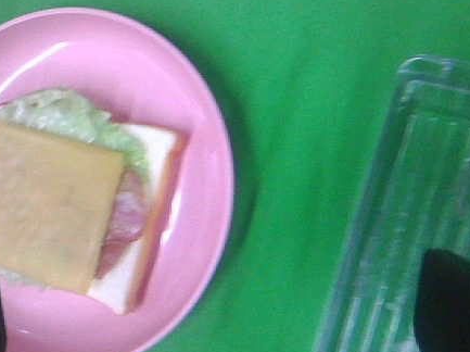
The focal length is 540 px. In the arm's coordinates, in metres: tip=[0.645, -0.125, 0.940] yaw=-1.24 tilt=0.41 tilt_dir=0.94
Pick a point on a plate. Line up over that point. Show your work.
Plate: pixel (98, 52)
Spot straight below the gripper: (273, 200)
Error right in the picture ≈ -0.111 m
Error up in the picture ≈ 0.090 m
Picture right, in the arm's axes = (cos(yaw), sin(yaw)) = (cos(-1.24), sin(-1.24)) = (0.325, -0.946)
Picture up, in the arm's axes = (-sin(yaw), cos(yaw)) = (0.946, 0.325)
Move = error right × picture right + error up × picture up = -0.111 × (0.325, -0.946) + 0.090 × (0.946, 0.325) = (0.049, 0.134) m
Goal = tip + move = (0.645, -0.125) + (0.049, 0.134) = (0.694, 0.009) m
Distance to move = √(0.049² + 0.134²) = 0.143 m
Lined up before moving (within 0.02 m)? 0.143 ≥ 0.02, so no
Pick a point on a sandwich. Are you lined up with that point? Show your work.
Sandwich: pixel (54, 192)
Spot straight below the gripper: (273, 200)
Error right in the picture ≈ -0.122 m
Error up in the picture ≈ 0.004 m
Picture right, in the arm's axes = (cos(yaw), sin(yaw)) = (cos(-1.24), sin(-1.24)) = (0.325, -0.946)
Picture up, in the arm's axes = (-sin(yaw), cos(yaw)) = (0.946, 0.325)
Move = error right × picture right + error up × picture up = -0.122 × (0.325, -0.946) + 0.004 × (0.946, 0.325) = (-0.036, 0.117) m
Goal = tip + move = (0.645, -0.125) + (-0.036, 0.117) = (0.609, -0.008) m
Distance to move = √((-0.036)² + 0.117²) = 0.122 m
Lined up (within 0.02 m)? 0.122 ≥ 0.02, so no
